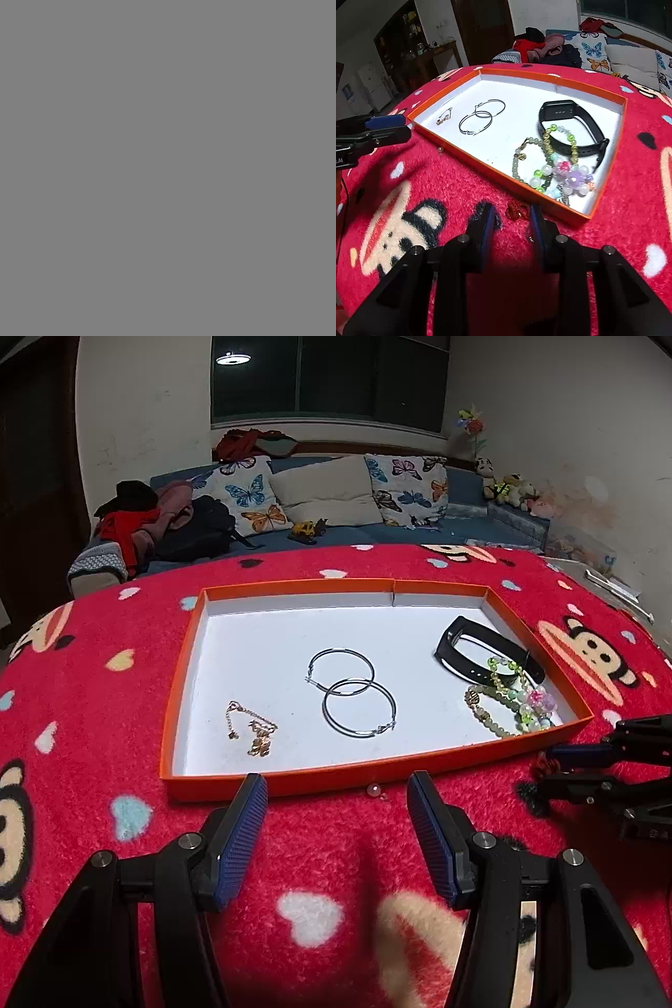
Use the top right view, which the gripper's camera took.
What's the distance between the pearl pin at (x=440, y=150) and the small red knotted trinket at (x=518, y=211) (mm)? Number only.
130

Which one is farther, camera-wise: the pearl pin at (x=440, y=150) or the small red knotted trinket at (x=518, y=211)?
pearl pin

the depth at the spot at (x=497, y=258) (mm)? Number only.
111

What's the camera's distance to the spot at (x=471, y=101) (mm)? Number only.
266

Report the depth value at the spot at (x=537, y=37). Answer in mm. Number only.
1046

